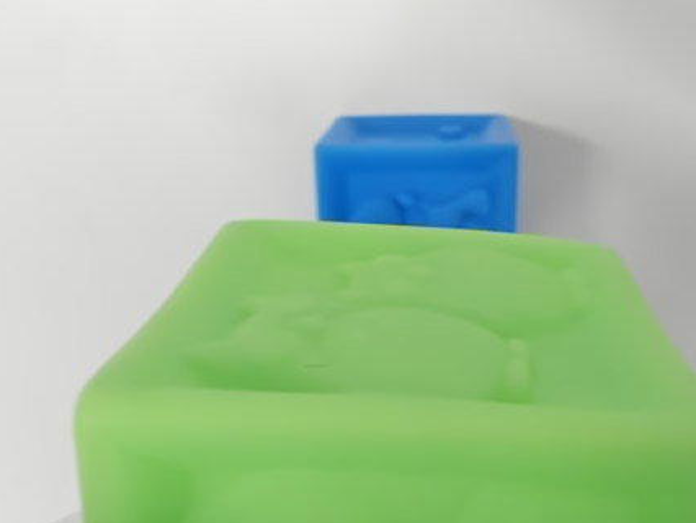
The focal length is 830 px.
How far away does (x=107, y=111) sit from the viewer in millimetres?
275

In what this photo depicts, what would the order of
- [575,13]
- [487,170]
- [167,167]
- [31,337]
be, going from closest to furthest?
[487,170]
[575,13]
[167,167]
[31,337]

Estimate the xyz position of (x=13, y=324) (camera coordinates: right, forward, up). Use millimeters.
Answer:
(-114, 298, -21)

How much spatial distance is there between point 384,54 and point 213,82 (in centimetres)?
5.6

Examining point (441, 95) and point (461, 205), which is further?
point (441, 95)

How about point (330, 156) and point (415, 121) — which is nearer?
point (330, 156)

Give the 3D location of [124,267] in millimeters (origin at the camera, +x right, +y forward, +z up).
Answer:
(-75, 289, -2)

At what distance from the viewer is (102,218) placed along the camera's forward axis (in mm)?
285

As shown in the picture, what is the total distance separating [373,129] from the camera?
24.7 centimetres

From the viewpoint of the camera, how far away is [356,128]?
0.816ft

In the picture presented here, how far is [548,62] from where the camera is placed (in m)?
0.256

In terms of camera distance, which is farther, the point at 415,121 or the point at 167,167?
the point at 167,167

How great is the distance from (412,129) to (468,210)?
0.129 feet

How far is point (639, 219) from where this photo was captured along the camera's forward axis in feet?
0.873

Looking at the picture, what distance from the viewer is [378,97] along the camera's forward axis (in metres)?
0.265

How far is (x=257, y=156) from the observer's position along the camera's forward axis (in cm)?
27.4

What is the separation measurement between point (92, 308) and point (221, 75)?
9.2 cm

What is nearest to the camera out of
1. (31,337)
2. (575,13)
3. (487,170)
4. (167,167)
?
(487,170)

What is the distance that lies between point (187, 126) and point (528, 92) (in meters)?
0.111

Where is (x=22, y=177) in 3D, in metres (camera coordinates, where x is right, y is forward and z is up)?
(-0.106, 0.283, 0.028)

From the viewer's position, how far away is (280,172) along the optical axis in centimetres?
27.5

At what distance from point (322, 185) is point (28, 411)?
15.2 centimetres
